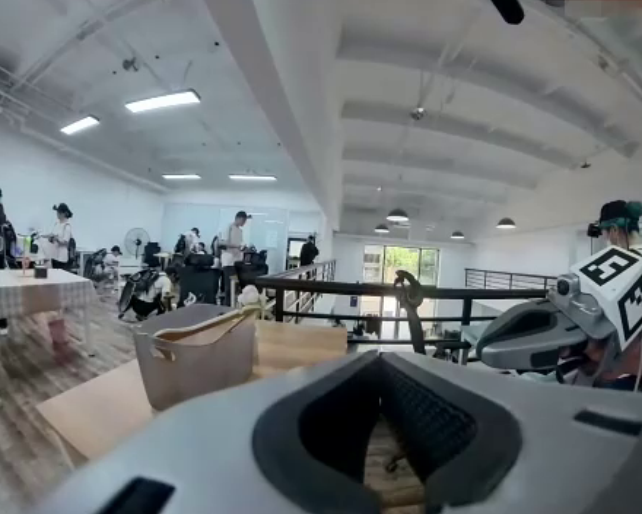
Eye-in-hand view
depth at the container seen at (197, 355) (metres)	0.5
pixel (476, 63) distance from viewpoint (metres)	1.7
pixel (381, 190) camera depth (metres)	5.4
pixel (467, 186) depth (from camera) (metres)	4.8
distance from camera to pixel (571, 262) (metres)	3.1
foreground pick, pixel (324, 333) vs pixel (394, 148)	pixel (324, 333)
